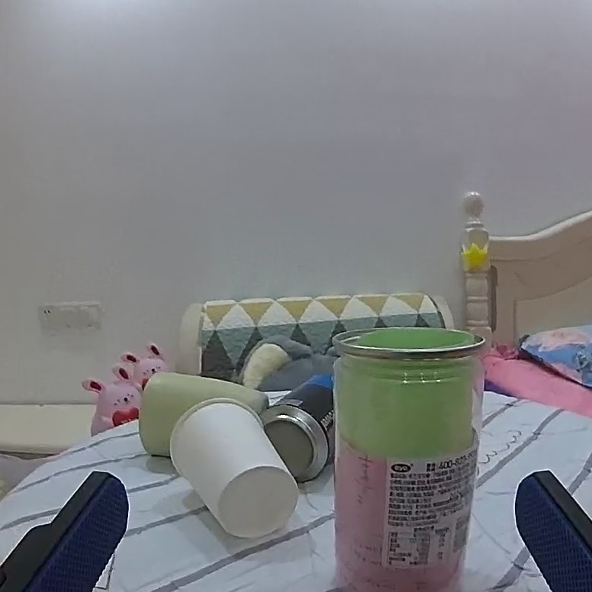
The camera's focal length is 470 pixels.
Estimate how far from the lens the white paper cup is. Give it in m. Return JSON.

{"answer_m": 0.278}

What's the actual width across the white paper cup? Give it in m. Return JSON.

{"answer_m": 0.057}

